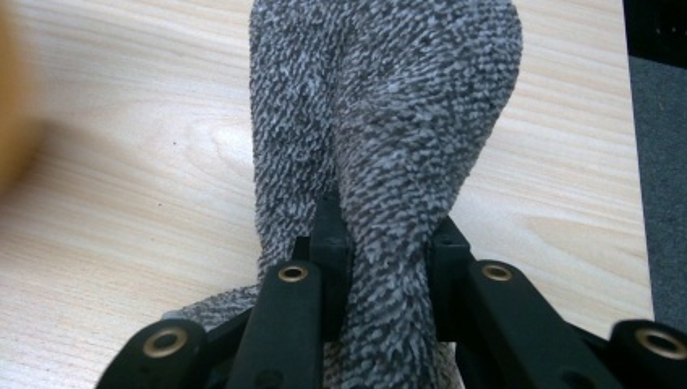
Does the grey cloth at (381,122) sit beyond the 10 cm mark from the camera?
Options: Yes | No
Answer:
No
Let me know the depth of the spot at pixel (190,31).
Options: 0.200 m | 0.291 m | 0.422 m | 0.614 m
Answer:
0.200 m
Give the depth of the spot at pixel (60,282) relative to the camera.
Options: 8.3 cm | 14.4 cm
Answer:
14.4 cm
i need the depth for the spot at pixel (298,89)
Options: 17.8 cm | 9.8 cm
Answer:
9.8 cm
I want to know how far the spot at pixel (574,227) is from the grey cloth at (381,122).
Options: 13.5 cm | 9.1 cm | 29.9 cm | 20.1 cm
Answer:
13.5 cm
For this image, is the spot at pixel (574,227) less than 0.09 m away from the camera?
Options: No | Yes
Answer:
No
